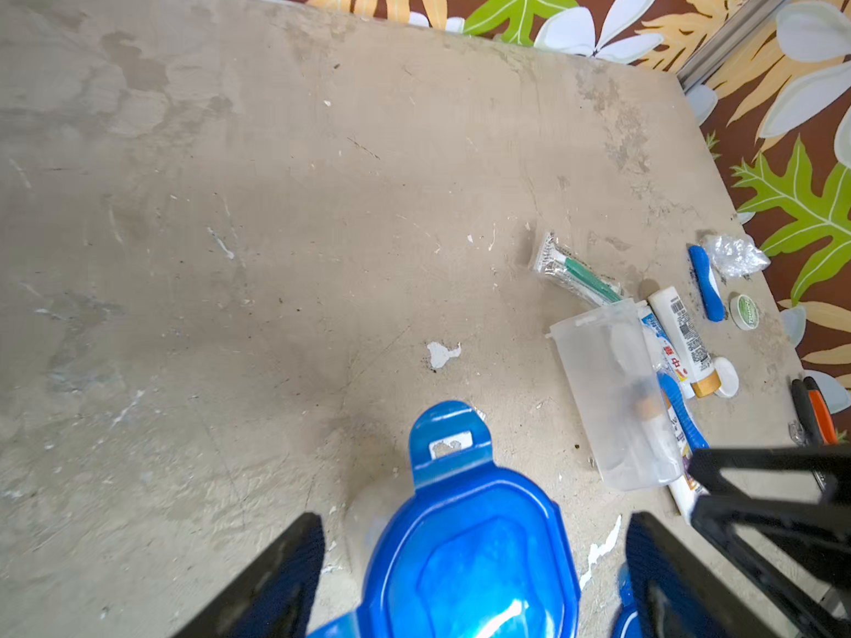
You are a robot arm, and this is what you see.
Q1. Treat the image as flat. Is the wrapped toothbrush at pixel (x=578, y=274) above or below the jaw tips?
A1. above

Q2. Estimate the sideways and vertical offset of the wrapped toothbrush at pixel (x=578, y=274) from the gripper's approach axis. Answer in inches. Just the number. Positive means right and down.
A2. 3.8, 1.4

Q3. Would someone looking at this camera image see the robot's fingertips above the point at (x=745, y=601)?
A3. yes

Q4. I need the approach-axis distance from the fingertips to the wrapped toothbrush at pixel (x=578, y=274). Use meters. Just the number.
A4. 0.288

